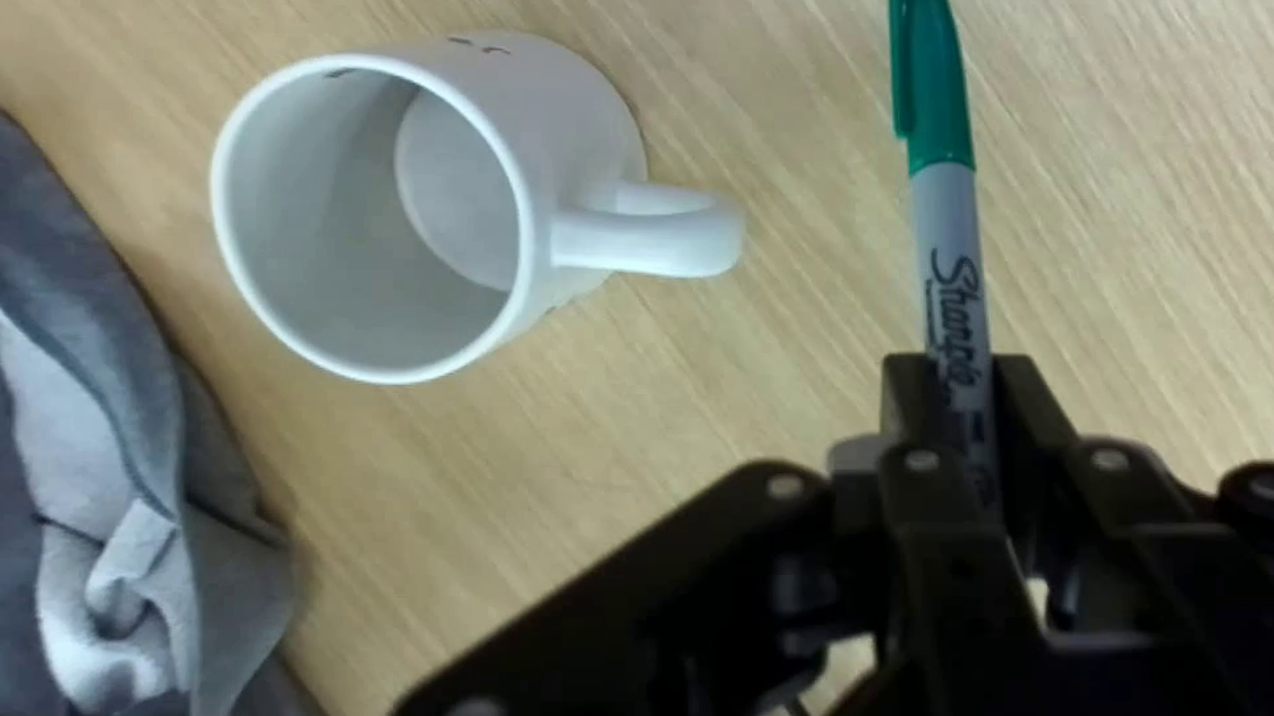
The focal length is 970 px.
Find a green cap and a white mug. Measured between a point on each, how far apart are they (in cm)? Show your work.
Green cap: pixel (927, 75), depth ≈ 19.3 cm
White mug: pixel (435, 201), depth ≈ 35.5 cm
Gap across the image ≈ 15.6 cm
Depth gap = 35.5 - 19.3 = 16.2 cm
Straight-line distance = √(gap across the image² + depth gap²) = √(15.6² + 16.2²) = 22.5 cm
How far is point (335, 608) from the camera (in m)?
0.406
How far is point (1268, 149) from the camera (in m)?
0.321
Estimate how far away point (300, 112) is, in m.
0.269
